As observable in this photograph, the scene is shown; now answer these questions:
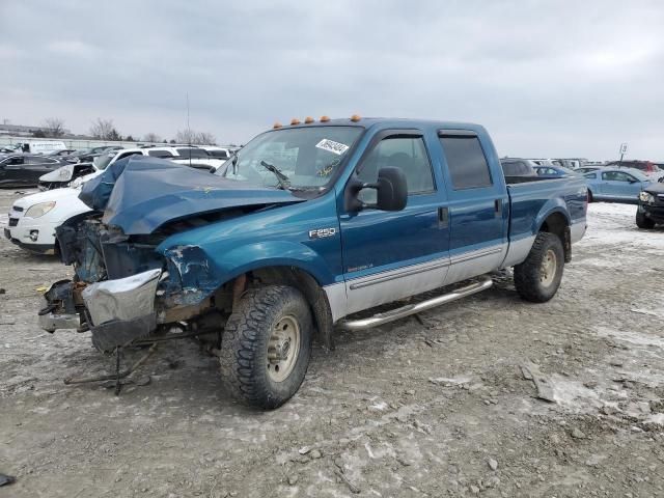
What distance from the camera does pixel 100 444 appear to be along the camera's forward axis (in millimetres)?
2977

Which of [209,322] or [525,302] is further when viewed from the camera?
[525,302]

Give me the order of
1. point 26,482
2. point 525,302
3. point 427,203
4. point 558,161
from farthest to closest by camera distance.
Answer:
point 558,161
point 525,302
point 427,203
point 26,482

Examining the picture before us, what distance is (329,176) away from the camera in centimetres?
376

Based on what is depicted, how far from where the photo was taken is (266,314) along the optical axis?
316 cm

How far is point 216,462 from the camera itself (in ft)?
9.25

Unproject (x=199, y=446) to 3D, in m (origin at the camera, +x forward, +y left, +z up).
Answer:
(2.97, 0.77, -1.14)

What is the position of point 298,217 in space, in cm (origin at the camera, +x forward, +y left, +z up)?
(339, 22, 21)

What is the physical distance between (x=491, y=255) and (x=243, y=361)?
9.54 feet

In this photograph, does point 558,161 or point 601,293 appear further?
point 558,161

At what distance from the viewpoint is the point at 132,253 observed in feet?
10.4

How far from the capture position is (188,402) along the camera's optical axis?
351 centimetres

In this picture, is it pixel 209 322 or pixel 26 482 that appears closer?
pixel 26 482

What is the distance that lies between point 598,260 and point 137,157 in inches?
307

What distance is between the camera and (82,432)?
3.10 m

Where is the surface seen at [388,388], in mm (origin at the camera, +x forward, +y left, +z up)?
(3744, -412, -1017)

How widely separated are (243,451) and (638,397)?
2770 millimetres

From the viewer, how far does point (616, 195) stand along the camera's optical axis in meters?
19.1

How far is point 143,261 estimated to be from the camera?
320cm

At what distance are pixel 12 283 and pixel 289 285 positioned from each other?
4889 mm

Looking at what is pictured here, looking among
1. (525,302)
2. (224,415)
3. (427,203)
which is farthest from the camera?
(525,302)

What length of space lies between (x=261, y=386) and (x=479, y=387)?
165 cm

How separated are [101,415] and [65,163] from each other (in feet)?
78.6
